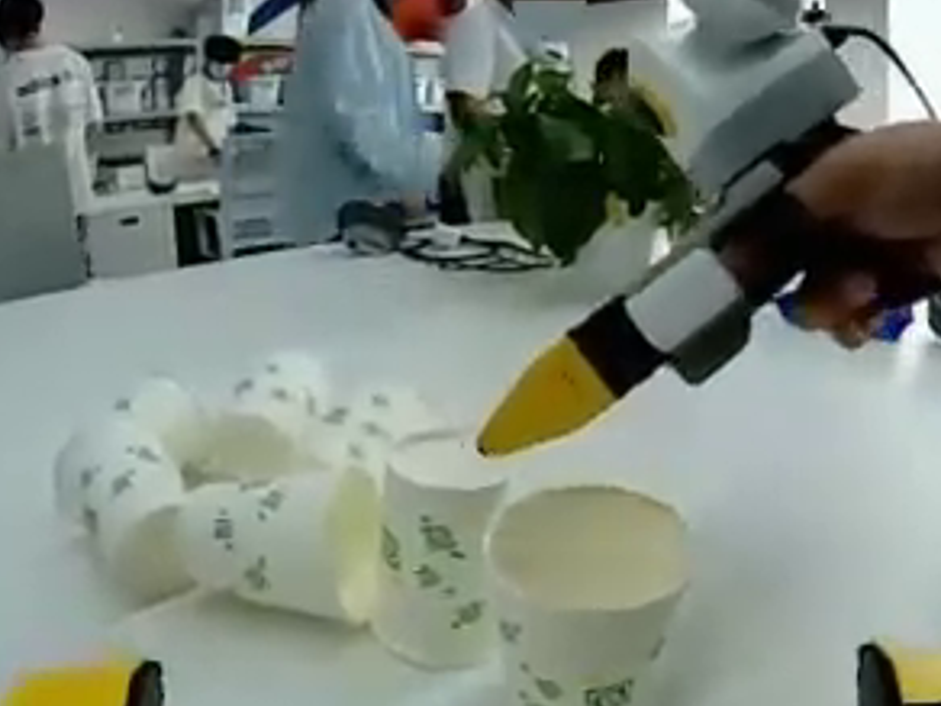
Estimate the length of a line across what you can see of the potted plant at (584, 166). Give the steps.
Real size: about 26.9 cm
Edges: (508, 90), (653, 236)
Size in pixels = sqrt((653 - 508)^2 + (236 - 90)^2) = 206 px
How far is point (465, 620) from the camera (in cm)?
26.3
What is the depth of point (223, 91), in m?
3.910
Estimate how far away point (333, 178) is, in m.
1.366
